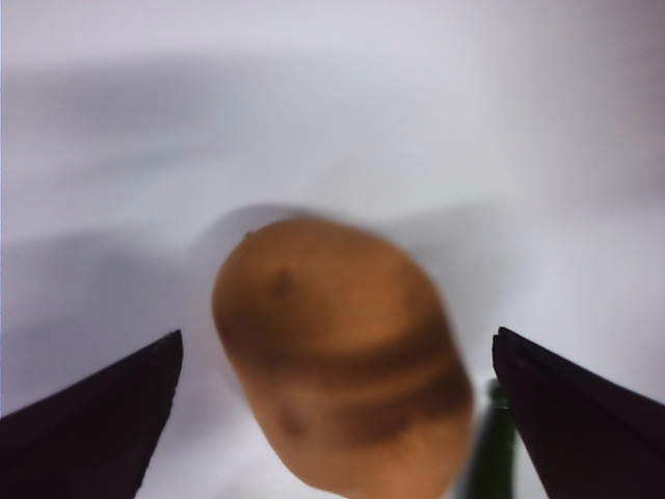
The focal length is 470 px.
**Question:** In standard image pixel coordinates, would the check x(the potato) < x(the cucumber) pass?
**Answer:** yes

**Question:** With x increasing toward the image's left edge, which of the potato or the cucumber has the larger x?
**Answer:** the potato

